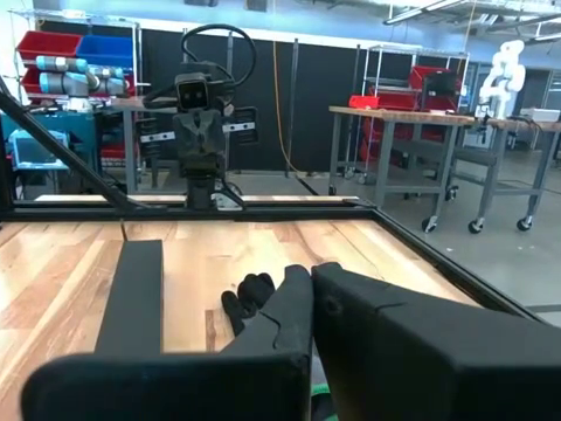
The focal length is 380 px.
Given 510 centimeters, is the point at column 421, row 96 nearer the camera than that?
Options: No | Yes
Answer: Yes
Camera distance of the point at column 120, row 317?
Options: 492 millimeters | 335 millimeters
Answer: 335 millimeters
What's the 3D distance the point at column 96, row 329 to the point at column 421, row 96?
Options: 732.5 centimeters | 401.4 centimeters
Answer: 401.4 centimeters
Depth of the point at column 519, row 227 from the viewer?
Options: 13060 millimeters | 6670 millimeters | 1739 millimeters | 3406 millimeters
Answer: 3406 millimeters
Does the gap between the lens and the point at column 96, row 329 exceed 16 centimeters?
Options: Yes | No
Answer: Yes
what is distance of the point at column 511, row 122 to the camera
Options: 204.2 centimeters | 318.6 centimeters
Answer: 318.6 centimeters
